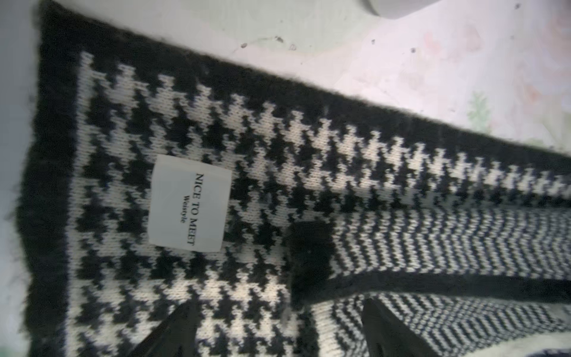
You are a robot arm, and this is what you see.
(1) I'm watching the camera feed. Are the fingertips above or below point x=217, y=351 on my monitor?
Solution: above
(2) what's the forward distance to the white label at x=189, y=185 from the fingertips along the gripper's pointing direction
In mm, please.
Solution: 39
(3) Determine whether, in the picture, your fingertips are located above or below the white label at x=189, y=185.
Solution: below
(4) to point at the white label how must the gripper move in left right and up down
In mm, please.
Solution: 51 left / 39 up
